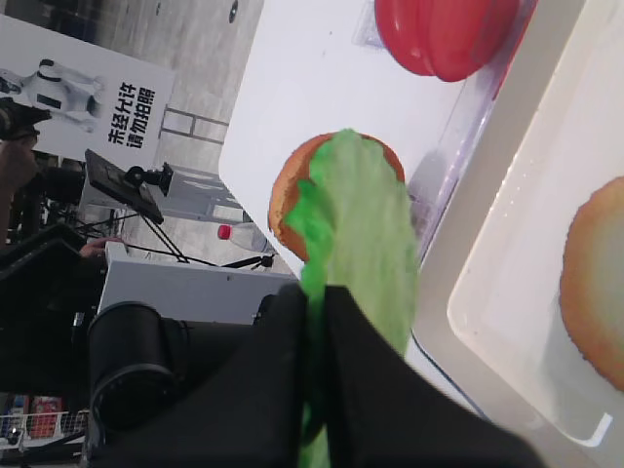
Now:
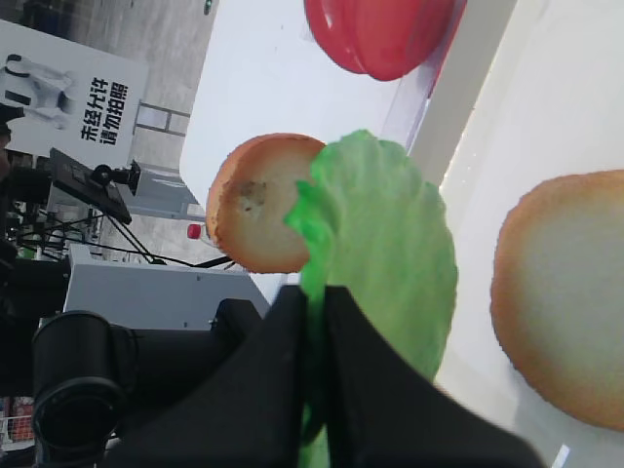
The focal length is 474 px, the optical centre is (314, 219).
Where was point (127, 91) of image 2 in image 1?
[154, 96]
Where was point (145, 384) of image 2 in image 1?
[197, 373]
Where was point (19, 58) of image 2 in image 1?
[52, 63]
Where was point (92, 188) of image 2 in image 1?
[126, 189]
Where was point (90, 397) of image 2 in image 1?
[147, 383]
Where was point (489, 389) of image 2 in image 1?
[554, 381]
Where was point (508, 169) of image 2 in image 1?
[574, 167]
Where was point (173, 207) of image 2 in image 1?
[199, 209]
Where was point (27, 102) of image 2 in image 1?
[58, 106]
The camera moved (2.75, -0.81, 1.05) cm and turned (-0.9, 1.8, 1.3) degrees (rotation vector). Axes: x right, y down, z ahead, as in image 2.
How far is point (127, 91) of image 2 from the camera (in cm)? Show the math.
Match in image 1: (154, 96)
Lens distortion: small
Corrected for the turn = (154, 96) rotated by (0.9, -1.8, -1.3) degrees = (134, 90)
Disparity in x = 134 − 127 = 7 px, too small to triangulate
Estimated depth ≈ 235.2 cm
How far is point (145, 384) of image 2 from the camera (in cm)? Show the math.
Match in image 1: (197, 373)
Lens distortion: small
Corrected for the turn = (197, 373) rotated by (0.9, -1.8, -1.3) degrees = (185, 369)
Disparity in x = 185 − 145 = 40 px
Pixels from centre = 185 − 314 = -129 px
Depth = (focal length × move right − pixels from centre × move ahead) / disparity = (474 × 2.75 − (-129) × 1.05) / 40 = (1303.5 − (-135.45)) / 40 = 1438.95 / 40 = 36.0 cm
